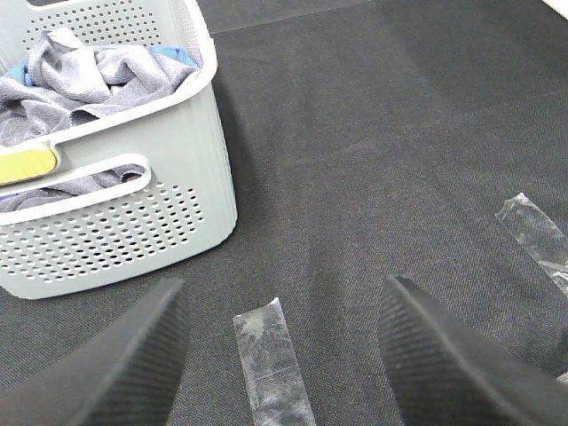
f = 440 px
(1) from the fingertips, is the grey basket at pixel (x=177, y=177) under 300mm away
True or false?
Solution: True
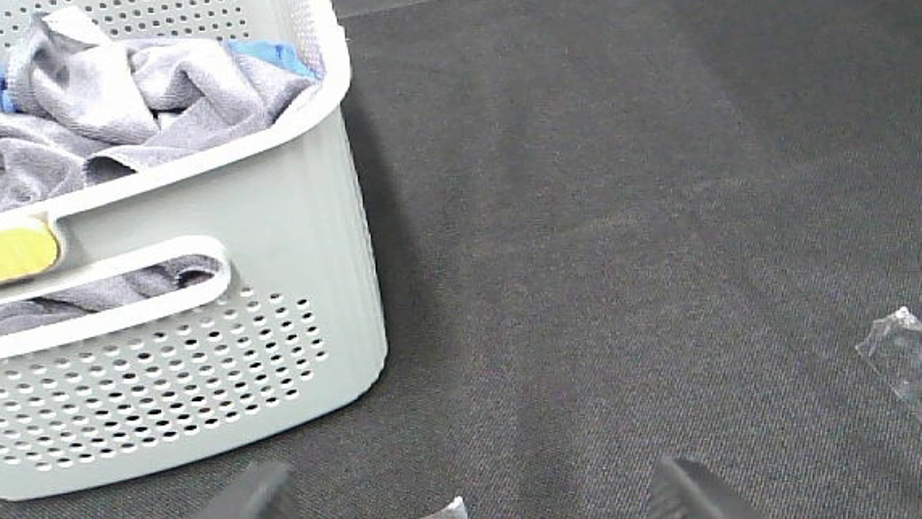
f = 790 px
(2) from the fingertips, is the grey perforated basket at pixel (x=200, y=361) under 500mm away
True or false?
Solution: True
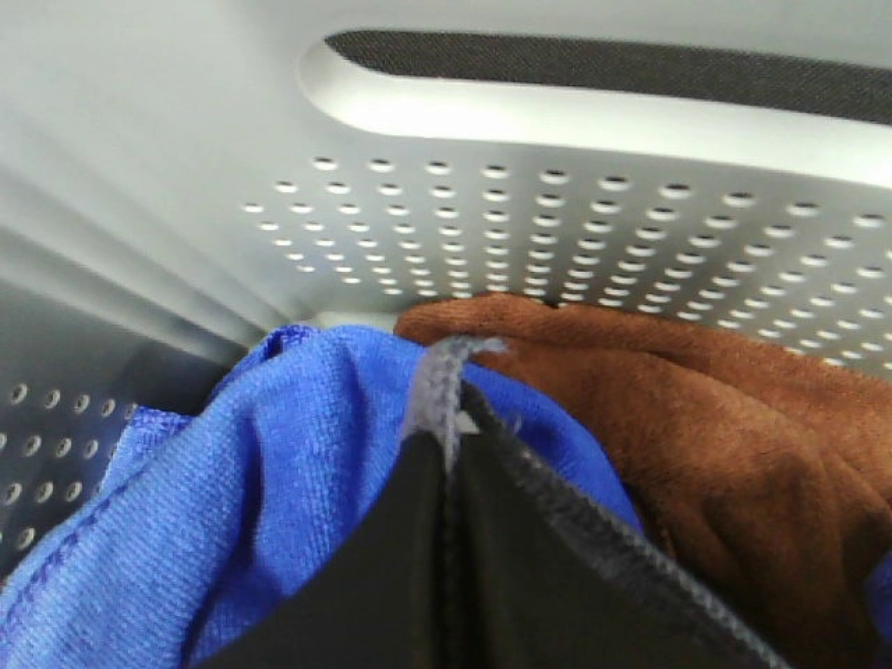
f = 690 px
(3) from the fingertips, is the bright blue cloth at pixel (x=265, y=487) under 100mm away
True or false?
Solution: True
